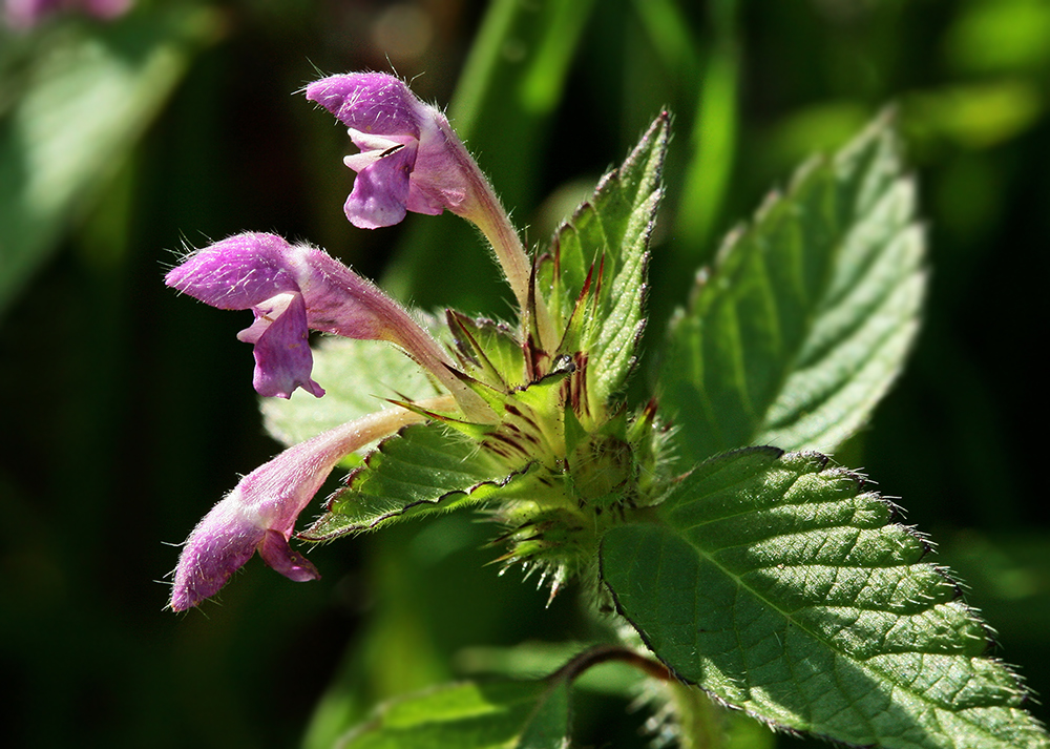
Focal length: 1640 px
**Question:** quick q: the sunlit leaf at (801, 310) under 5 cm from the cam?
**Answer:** no

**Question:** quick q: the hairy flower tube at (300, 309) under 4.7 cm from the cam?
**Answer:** no

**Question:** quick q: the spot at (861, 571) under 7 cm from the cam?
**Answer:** no

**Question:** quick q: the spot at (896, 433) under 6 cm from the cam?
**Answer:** no

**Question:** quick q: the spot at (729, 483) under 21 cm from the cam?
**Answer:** yes

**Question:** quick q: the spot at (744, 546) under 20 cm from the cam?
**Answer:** yes

